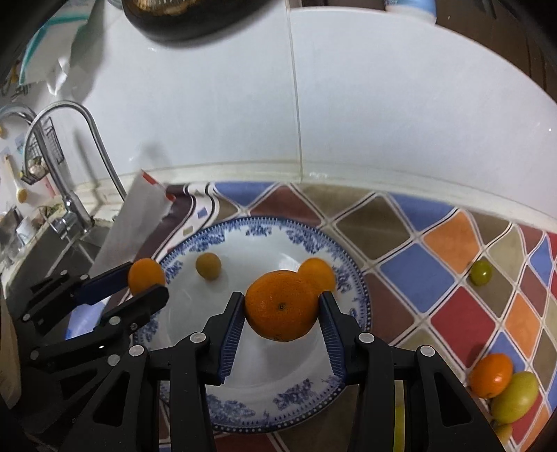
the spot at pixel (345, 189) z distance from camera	8.9 inches
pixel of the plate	(264, 368)
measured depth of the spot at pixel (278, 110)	8.0 inches
